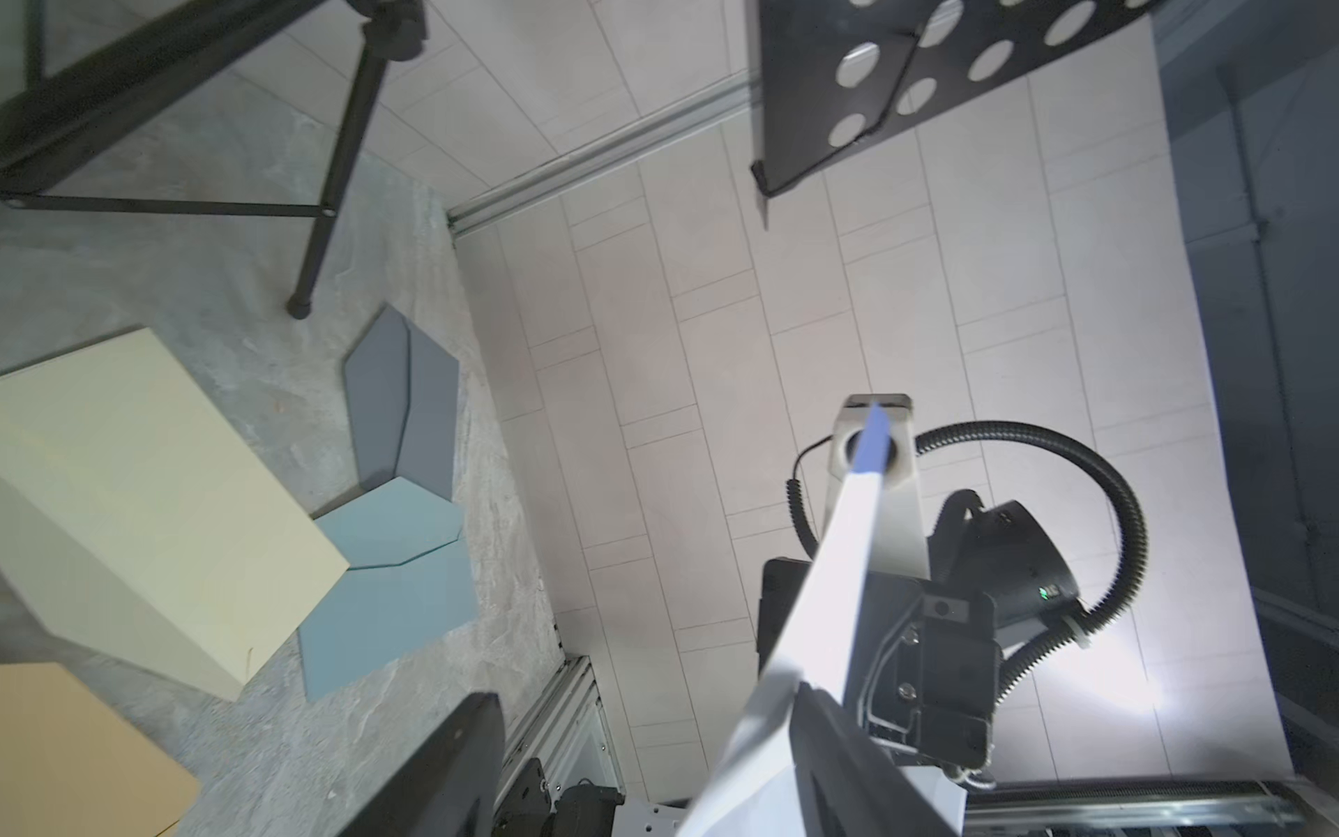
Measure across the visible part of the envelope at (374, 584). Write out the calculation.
Physical size ≈ 15.3 cm
Opposite edges: (336, 508), (409, 652)
Size in the image = √((409 - 336)² + (652 - 508)²) = 161 px
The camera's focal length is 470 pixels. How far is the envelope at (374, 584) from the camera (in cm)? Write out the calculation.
Distance = focal length × physical size / size in the image = 470 × 15.3 / 161 = 44.7 cm
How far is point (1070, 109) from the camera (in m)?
0.586
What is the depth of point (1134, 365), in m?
0.606
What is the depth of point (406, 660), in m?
0.467
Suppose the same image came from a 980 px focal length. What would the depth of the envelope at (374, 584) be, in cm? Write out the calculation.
Distance = focal length × physical size / size in the image = 980 × 15.3 / 161 = 93.1 cm
